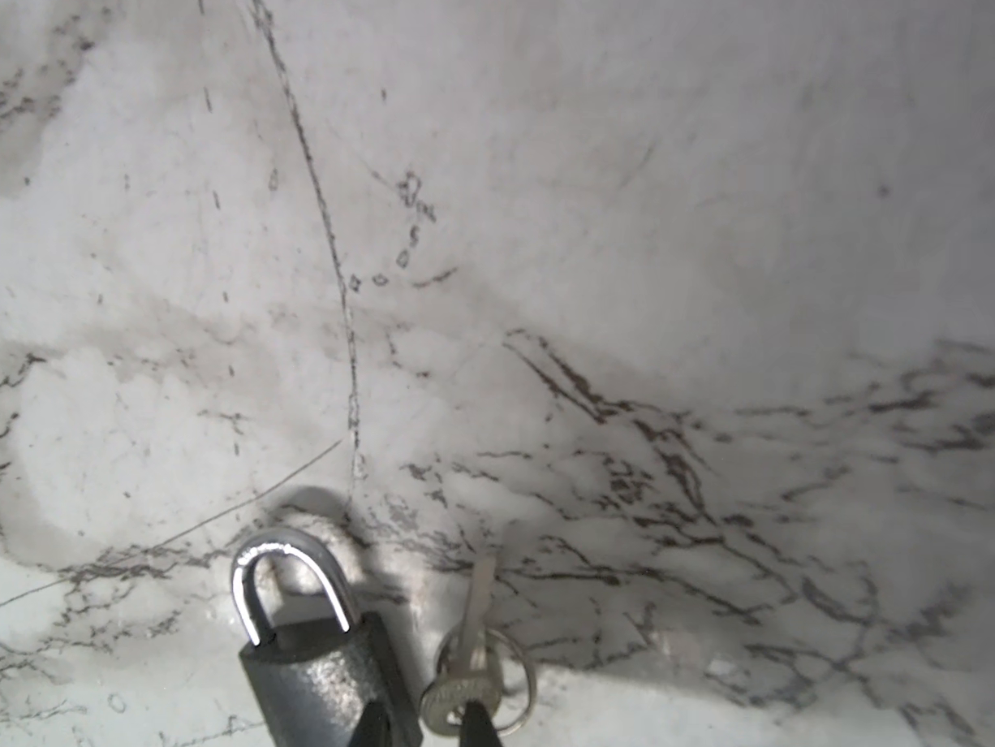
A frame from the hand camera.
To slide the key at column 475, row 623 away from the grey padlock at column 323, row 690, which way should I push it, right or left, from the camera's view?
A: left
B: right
B: right
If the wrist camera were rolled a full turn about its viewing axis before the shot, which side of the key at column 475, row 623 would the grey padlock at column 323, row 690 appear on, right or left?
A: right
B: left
B: left
